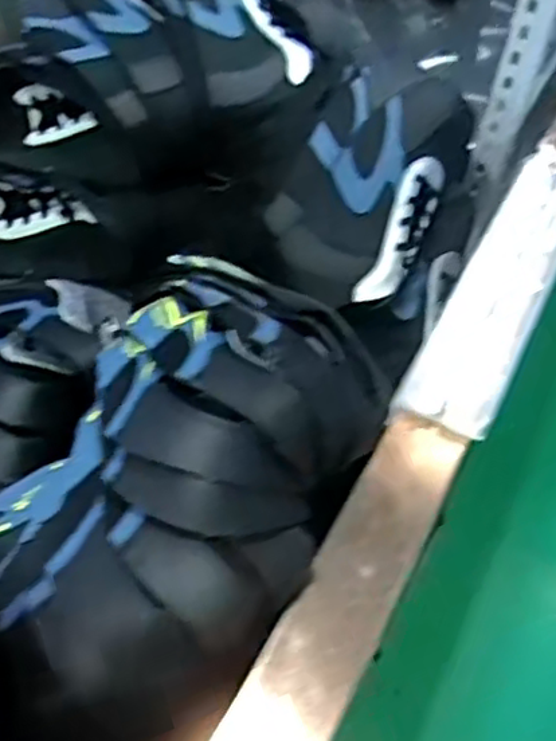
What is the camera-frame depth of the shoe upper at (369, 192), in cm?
67.2
